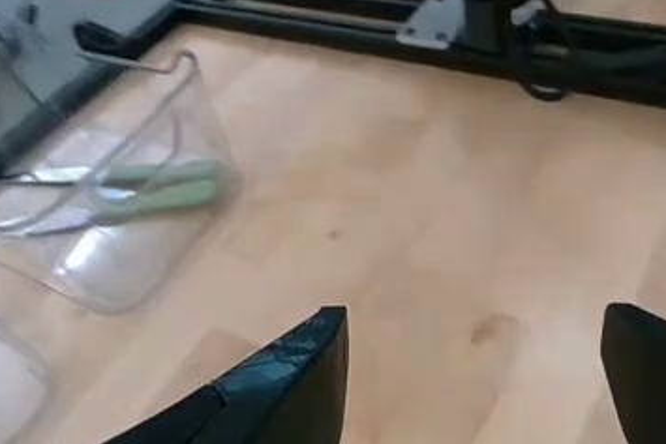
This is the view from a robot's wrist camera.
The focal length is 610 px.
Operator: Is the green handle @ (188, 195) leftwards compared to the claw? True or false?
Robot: true
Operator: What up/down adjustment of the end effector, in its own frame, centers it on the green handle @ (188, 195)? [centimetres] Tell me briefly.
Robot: Move the gripper 8.2 cm down.
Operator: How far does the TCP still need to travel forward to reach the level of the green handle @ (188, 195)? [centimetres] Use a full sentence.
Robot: Depth-wise, along the approach, the green handle @ (188, 195) lies in front of the fingers by 36.7 cm.
